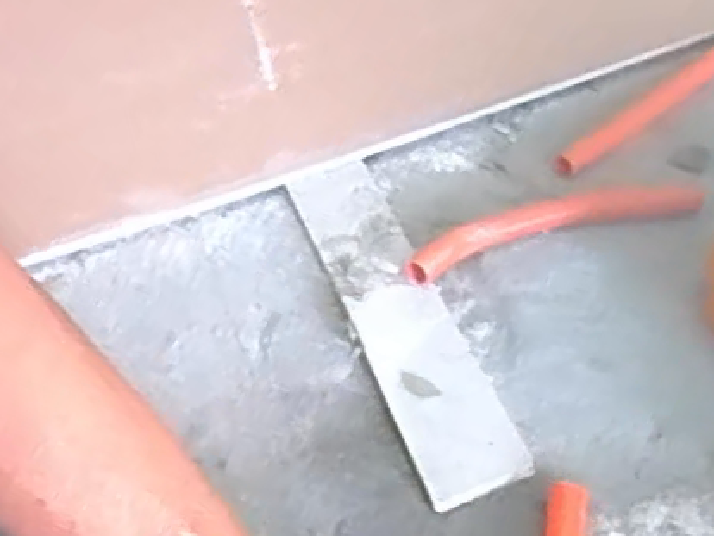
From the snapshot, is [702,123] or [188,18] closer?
[188,18]

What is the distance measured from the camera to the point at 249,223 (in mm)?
727

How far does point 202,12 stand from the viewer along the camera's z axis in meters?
0.668

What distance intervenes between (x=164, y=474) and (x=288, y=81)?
1.334ft

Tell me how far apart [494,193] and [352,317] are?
0.162 m

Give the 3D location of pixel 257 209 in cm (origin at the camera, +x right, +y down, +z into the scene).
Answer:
(-7.5, -4.4, 73.6)

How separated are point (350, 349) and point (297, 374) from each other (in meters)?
0.038

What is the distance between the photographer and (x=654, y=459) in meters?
0.542

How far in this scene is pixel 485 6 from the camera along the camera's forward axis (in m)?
0.739

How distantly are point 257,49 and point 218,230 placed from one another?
0.452ft

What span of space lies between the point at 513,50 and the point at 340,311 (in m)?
0.266

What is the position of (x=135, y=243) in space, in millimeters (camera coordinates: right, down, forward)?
(-166, -18, 734)

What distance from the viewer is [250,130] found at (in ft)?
2.310

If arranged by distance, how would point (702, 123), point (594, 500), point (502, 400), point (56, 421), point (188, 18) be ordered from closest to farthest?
point (56, 421), point (594, 500), point (502, 400), point (188, 18), point (702, 123)

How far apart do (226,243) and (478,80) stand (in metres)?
0.235

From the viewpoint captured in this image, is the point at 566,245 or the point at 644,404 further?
the point at 566,245

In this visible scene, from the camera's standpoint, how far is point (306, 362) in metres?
0.627

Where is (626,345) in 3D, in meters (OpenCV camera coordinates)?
(0.171, 0.049, 0.600)

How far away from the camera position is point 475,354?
2.011 ft

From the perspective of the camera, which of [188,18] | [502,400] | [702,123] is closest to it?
[502,400]

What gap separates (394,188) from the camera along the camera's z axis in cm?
73.4

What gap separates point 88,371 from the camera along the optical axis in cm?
34.2
